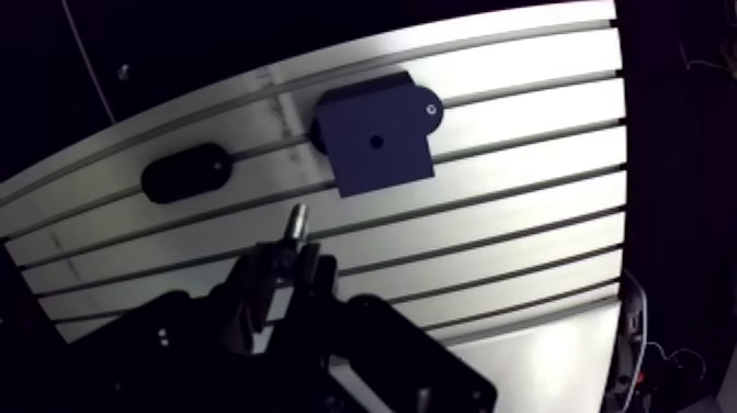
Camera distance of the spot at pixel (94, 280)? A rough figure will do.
46 centimetres.
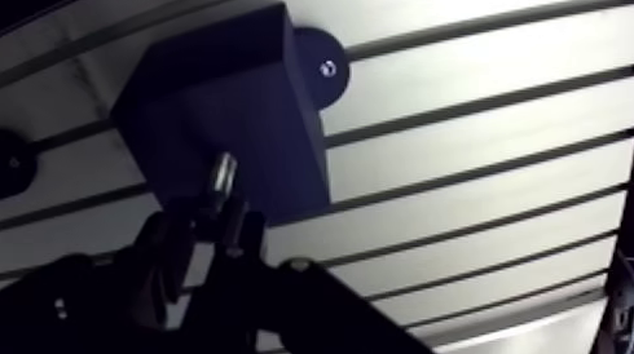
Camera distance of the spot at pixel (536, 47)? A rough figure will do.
25 centimetres.
